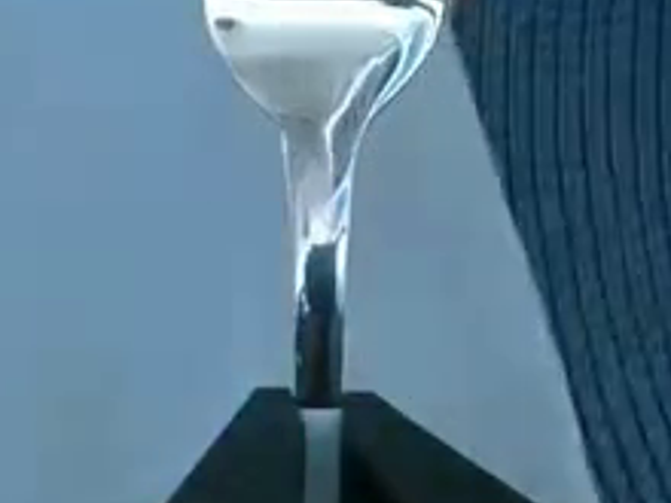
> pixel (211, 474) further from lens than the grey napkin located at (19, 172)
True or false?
False
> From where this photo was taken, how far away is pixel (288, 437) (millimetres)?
~90 millimetres
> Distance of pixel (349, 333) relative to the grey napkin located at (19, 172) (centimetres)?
~6.2 centimetres
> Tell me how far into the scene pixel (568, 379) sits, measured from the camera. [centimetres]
~18.1 centimetres
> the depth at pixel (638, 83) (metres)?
~0.189 metres
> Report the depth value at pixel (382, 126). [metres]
~0.175 metres
